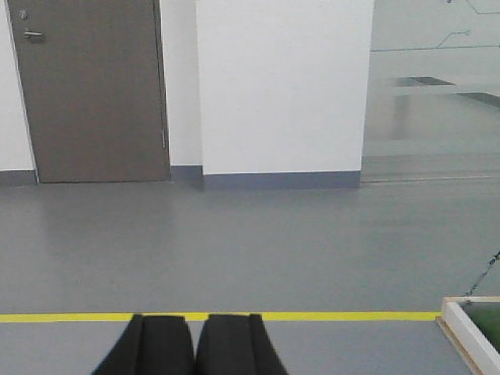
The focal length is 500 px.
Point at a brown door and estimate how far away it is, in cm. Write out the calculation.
Pixel: (88, 91)
Opposite edges: (23, 94), (163, 85)
Span in the image = sqrt((163 - 23)^2 + (94 - 85)^2) = 140 px
Actual span: about 90.9 cm
Distance = focal length * actual span / span in the image = 500 * 90.9 / 140 = 324.6 cm
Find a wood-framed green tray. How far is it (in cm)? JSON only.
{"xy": [494, 345], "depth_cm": 149.0}
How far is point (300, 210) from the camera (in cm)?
273.2
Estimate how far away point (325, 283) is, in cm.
198.5
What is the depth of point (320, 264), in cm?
213.9
